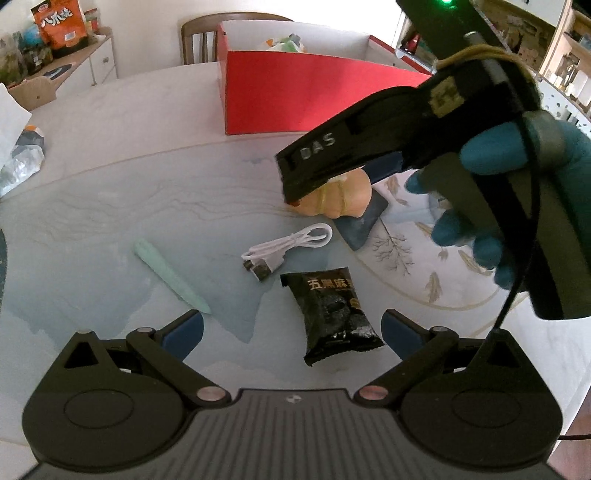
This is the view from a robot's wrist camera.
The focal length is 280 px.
For my depth test, please say which of pixel (116, 256) and pixel (185, 140) is the farther object.
Options: pixel (116, 256) | pixel (185, 140)
Answer:
pixel (185, 140)
Camera distance of pixel (322, 48)?
Options: 57.5 inches | 8.4 inches | 15.9 inches | 30.2 inches
Answer:
15.9 inches
How much greater is the camera distance to pixel (85, 68) than to pixel (356, 280)?
Options: 23.1 inches | 11.0 inches
Answer:
11.0 inches
Work out how far pixel (185, 140) is from pixel (116, 256).
Options: 6.6 inches | 13.5 inches | 3.2 inches
Answer:
6.6 inches
How far into the scene is pixel (380, 70), counting from the camera?
Options: 10.5 inches | 22.1 inches
Answer:
10.5 inches
How far back from the lens is pixel (257, 101)?
Options: 1.5 inches | 2.9 inches | 11.0 inches | 5.7 inches
Answer:
11.0 inches
Let me check the distance from pixel (85, 68) to pixel (380, 70).
Options: 16.6 inches | 31.0 inches
Answer:
31.0 inches
